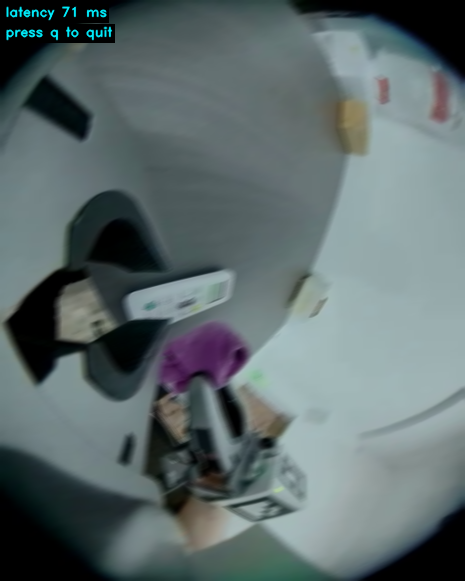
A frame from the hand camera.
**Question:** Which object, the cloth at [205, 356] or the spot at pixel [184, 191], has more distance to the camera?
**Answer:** The cloth at [205, 356] is more distant.

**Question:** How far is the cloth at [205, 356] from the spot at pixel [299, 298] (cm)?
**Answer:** I get 60.7 cm.

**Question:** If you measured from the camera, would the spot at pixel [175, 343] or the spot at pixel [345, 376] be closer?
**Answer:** The spot at pixel [175, 343] is closer.

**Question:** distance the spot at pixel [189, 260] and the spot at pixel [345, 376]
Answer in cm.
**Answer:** Around 114.5 cm.

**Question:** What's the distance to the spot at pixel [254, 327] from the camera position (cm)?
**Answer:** Roughly 44.8 cm.

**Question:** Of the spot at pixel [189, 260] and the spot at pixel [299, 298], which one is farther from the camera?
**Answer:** The spot at pixel [299, 298], it's more distant.

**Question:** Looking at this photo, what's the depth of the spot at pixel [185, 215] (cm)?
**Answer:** About 11.3 cm.

